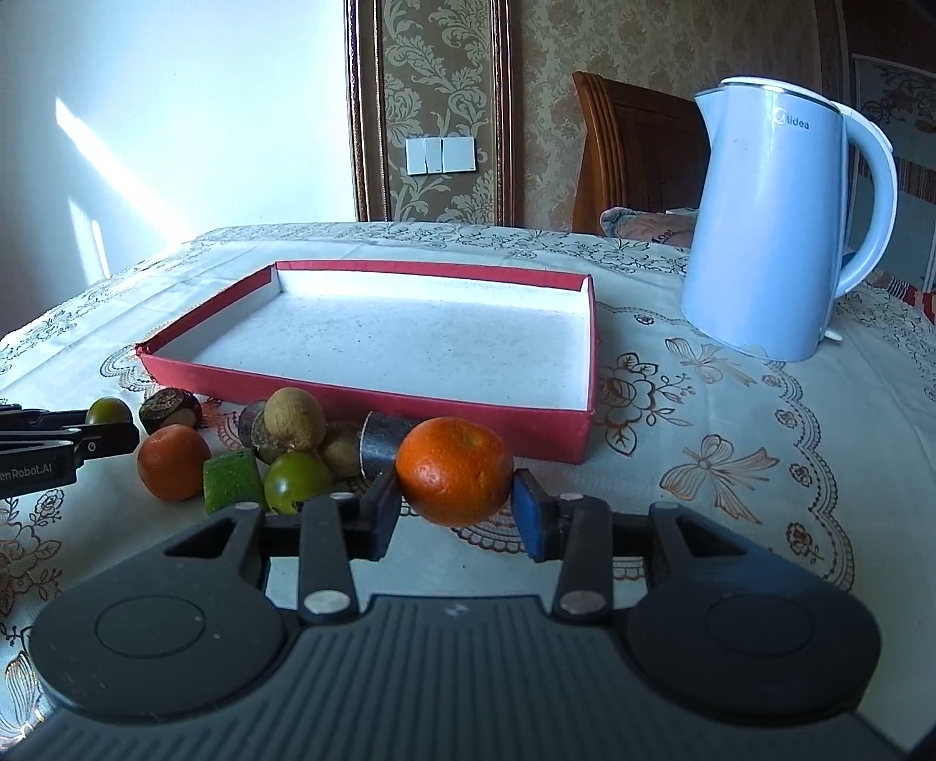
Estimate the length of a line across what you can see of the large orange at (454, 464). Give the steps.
Actual size ≈ 3.5 cm
Opposite edges: (440, 523), (466, 420)
Apparent size = sqrt((466 - 440)^2 + (523 - 420)^2) = 106 px
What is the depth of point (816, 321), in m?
0.280
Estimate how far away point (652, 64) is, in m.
1.086
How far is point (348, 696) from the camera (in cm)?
3.8
